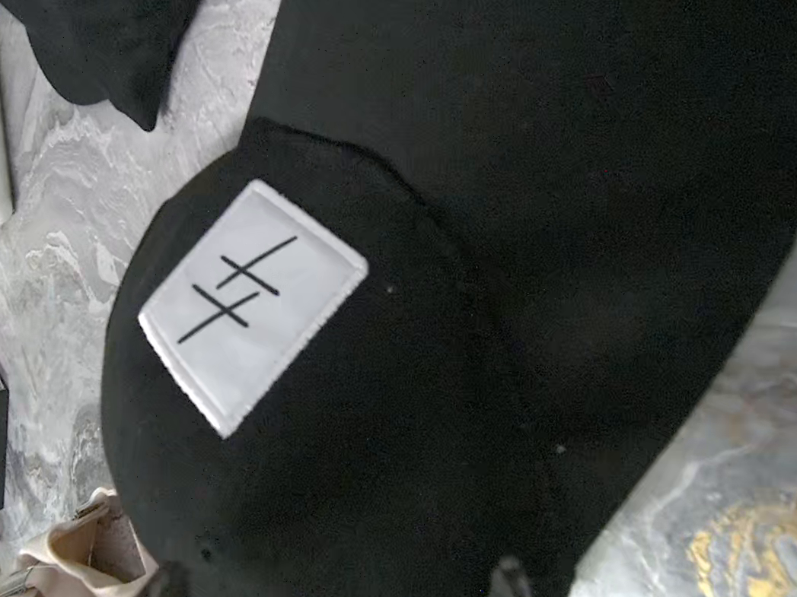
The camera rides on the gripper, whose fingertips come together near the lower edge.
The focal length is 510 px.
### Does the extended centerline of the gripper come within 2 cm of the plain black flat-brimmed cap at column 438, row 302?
no

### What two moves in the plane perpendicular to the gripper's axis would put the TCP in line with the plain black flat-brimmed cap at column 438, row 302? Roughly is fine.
Move the gripper 0.02 m right and 0.03 m up.

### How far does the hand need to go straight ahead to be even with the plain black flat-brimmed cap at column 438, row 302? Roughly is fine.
Estimated 0.04 m.

